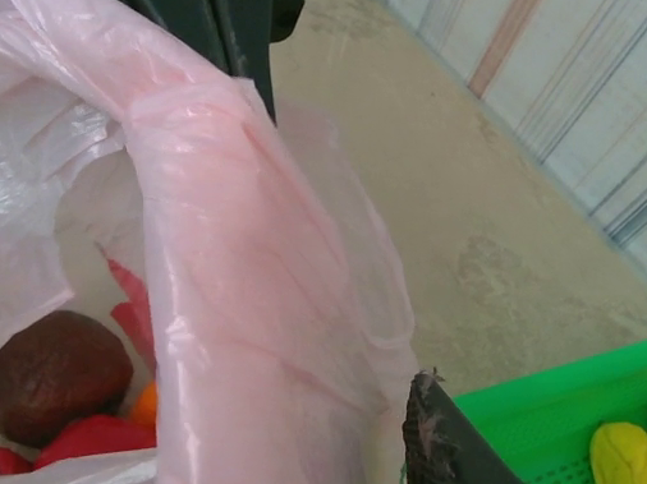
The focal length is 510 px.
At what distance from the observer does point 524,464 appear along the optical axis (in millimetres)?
353

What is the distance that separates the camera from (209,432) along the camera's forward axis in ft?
0.191

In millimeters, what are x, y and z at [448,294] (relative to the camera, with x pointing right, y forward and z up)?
(110, 440, -46)

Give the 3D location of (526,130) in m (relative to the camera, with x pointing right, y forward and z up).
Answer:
(0.257, 0.624, 0.141)

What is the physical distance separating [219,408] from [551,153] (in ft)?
2.059

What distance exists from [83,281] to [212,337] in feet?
1.144

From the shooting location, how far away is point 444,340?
1.345 feet

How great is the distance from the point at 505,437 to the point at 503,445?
0.035 feet

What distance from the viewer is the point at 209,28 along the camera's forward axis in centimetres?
10.0

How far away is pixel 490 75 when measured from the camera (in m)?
0.649

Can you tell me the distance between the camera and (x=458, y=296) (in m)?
0.440

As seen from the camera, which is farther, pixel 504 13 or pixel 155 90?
pixel 504 13

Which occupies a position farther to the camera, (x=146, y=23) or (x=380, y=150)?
(x=380, y=150)

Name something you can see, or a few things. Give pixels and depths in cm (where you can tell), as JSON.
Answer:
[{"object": "green basket", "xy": [540, 413], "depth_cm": 30.4}, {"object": "dark brown fruit", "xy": [54, 376], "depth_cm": 27.1}, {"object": "pink plastic bag", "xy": [258, 347]}]

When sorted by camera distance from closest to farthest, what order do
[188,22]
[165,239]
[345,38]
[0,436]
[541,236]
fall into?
1. [165,239]
2. [188,22]
3. [0,436]
4. [541,236]
5. [345,38]

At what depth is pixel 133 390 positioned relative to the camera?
12.86 inches

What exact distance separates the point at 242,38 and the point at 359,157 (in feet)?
1.400

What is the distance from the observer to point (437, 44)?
714mm
